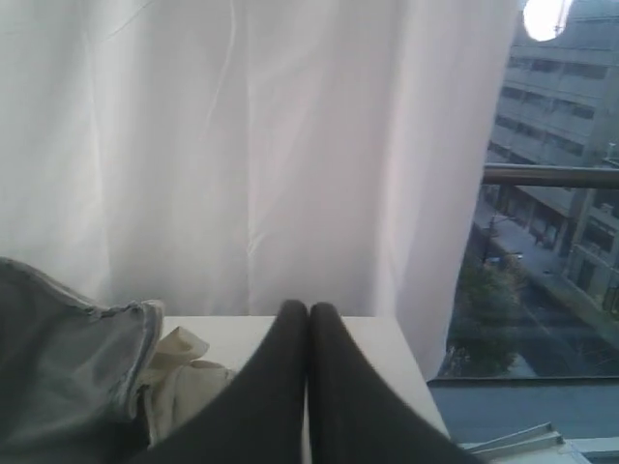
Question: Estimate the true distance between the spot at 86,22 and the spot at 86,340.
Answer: Around 0.506 m

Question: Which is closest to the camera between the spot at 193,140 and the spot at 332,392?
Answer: The spot at 332,392

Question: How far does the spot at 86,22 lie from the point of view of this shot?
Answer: Around 0.741 m

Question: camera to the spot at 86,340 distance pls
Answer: Around 0.488 m

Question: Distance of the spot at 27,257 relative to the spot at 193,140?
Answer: Around 0.365 m

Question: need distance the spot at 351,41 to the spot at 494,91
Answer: Around 0.245 m

